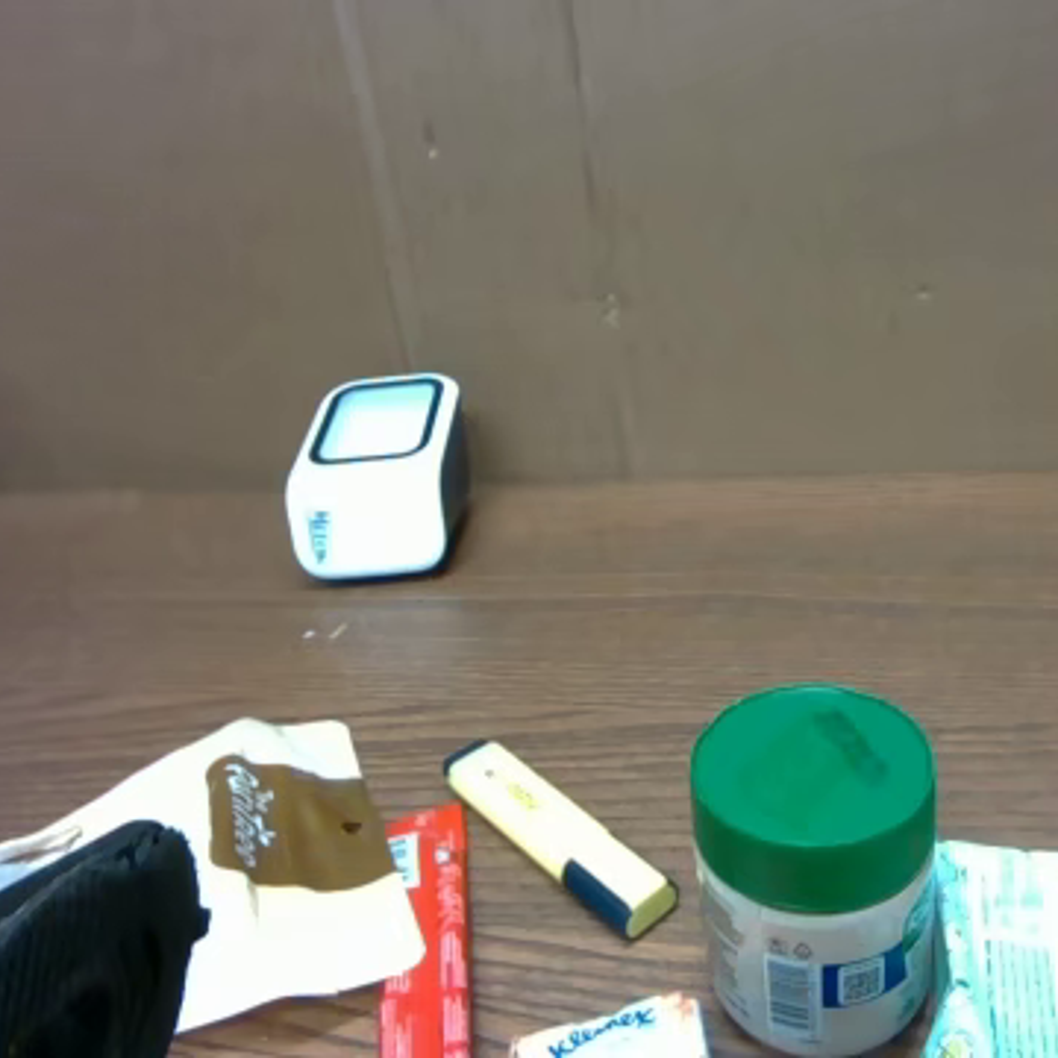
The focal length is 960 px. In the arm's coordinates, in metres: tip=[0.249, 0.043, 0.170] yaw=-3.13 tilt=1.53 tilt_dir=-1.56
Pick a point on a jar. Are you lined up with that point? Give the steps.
Jar: pixel (815, 762)
Spot straight below the gripper: below the image
Error right in the image ≈ 0.030 m
Error up in the image ≈ 0.128 m
Image right, in the arm's axes = (cos(yaw), sin(yaw)) = (cos(-3.13), sin(-3.13)) = (-1.000, -0.012)
Image up, in the arm's axes = (-sin(yaw), cos(yaw)) = (0.012, -1.000)
Move = error right * image right + error up * image up = 0.030 * (-1.000, -0.012) + 0.128 * (0.012, -1.000) = (-0.028, -0.128) m
New position = tip + move = (0.249, 0.043) + (-0.028, -0.128) = (0.221, -0.085) m
Distance to move = sqrt((-0.028)^2 + (-0.128)^2) = 0.131 m
Lined up (within 0.02 m)? 0.131 >= 0.02, so no
